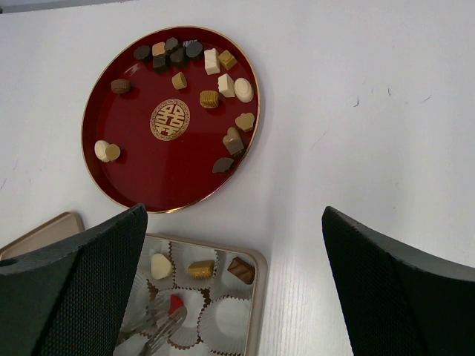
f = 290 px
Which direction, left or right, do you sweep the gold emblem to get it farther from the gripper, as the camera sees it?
left

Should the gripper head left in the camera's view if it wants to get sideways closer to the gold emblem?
yes

